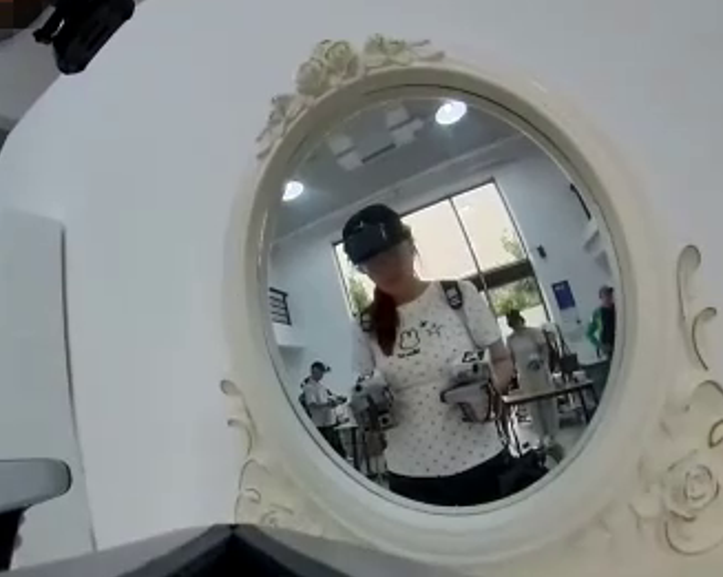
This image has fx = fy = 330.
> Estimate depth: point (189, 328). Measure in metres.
Looks like 0.546 m.
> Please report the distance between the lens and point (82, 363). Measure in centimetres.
Estimated at 70.3 cm.
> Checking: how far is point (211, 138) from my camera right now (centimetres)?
60.4 cm.
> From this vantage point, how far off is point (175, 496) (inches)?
Point (175, 496) sits about 19.8 in away.
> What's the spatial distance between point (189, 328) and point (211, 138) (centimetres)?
Close to 38.1 cm.
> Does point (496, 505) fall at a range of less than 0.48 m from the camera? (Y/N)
Y
